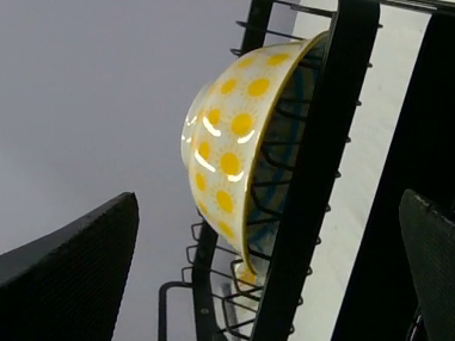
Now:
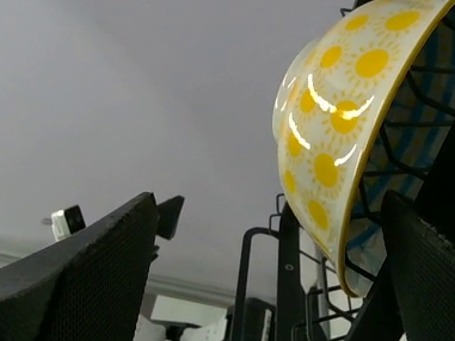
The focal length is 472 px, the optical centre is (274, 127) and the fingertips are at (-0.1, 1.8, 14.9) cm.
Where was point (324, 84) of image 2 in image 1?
[224, 104]
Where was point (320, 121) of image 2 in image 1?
[224, 129]
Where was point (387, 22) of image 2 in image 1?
[266, 61]
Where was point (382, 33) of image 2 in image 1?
[264, 69]
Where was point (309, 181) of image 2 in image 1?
[217, 175]
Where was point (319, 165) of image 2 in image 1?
[224, 161]
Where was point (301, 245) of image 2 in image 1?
[213, 289]
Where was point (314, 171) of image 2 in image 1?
[221, 167]
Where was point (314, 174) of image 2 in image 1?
[221, 169]
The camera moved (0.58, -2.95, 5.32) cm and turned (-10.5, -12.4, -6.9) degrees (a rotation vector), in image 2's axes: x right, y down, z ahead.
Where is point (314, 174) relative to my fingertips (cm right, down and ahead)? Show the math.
Same point in image 1: (221, 169)
Lens distortion: small
Without the rotation = (221, 169) rotated by (10.5, 12.4, 6.9) degrees = (324, 82)
Disparity in y = 82 - 174 = -92 px
Pixels from centre = 82 - 127 = -45 px
Depth = (focal length * move down - pixels from centre * move ahead) / disparity = (472 * (-2.95) - (-45) * 5.32) / (-92) = (-1392.4 - (-239.4)) / (-92) = -1153 / (-92) = 12.5 cm
Right of the camera = (x - centre x) * depth / focal length = (314 - 274) * 12.5 / 472 = 1.1 cm
Down from the camera = (y - centre y) * depth / focal length = (174 - 127) * 12.5 / 472 = 1.2 cm
From the fingertips = (right, down, depth) - fingertips = (1.1, 1.2, 12.5) - (-0.1, 1.8, 14.9) = (1.2, -0.6, -2.4) cm
Would the fingertips close on that exact spot? no
